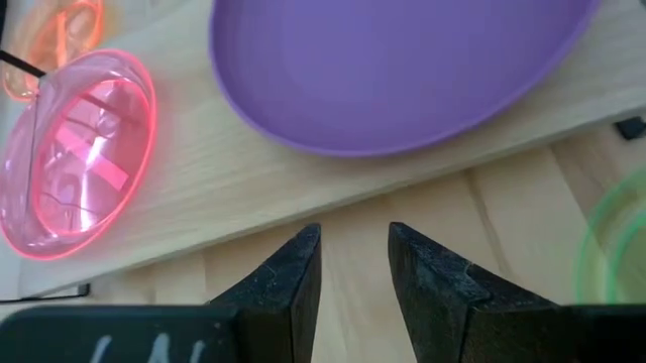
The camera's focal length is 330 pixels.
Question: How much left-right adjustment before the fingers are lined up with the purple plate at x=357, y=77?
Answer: Right: 0.008 metres

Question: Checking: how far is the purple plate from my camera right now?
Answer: 0.185 metres

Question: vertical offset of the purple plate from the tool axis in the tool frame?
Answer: Up: 0.050 metres

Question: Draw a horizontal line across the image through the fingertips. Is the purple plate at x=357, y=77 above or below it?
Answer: Above

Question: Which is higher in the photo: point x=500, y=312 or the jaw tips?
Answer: The jaw tips

